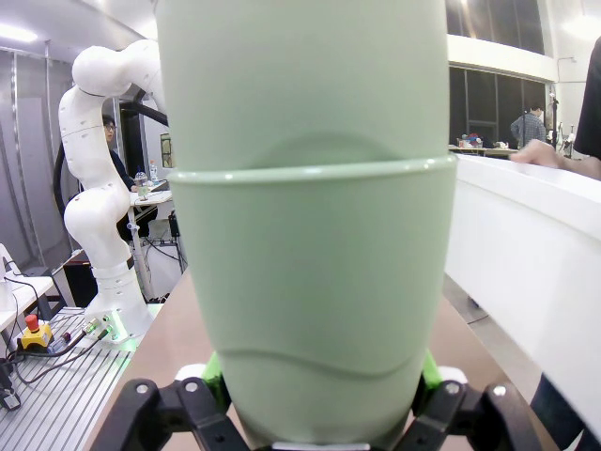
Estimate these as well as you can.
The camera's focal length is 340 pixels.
Input: Can you tell how far point (509, 82) is from the camera?
Output: 503 centimeters.
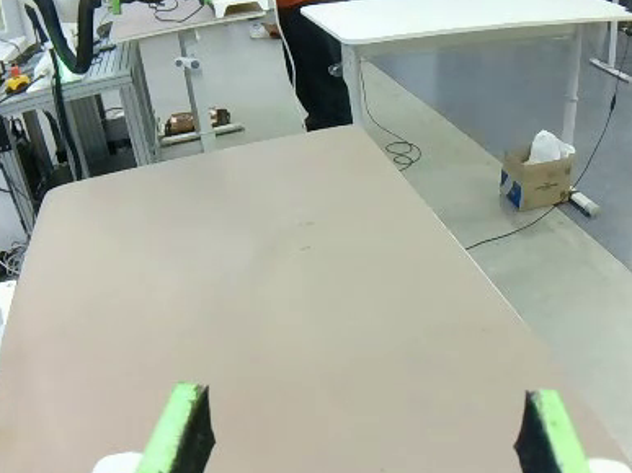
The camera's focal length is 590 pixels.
Input: Can you tell how far point (539, 265) is from the camera?
Output: 220 centimeters.
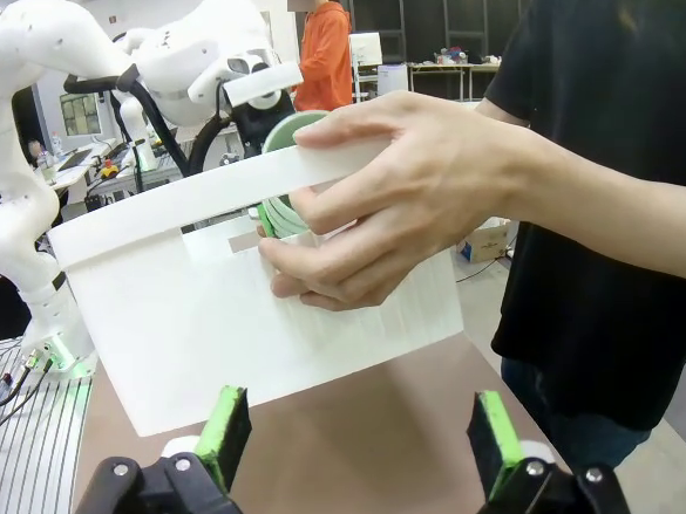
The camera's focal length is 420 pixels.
Input: Can you tell how far point (56, 386) is from the camera?
Output: 76 centimeters.
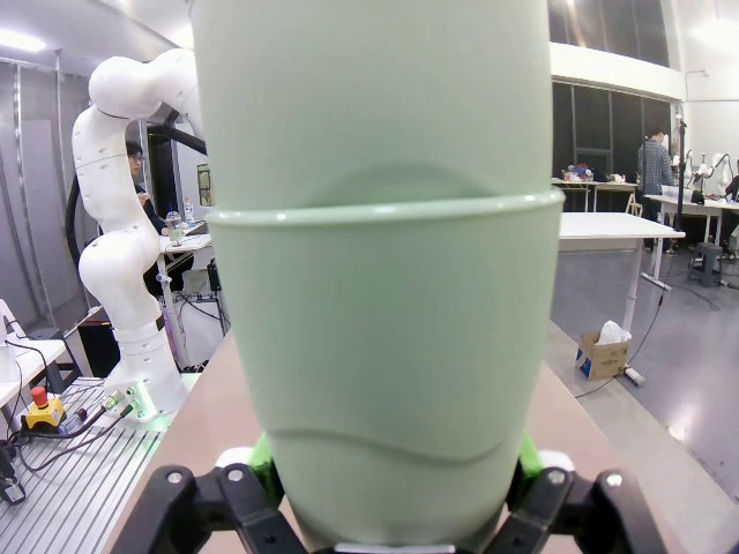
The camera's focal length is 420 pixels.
Input: Can you tell how far point (270, 390) is from the camera?
Output: 8 centimeters.
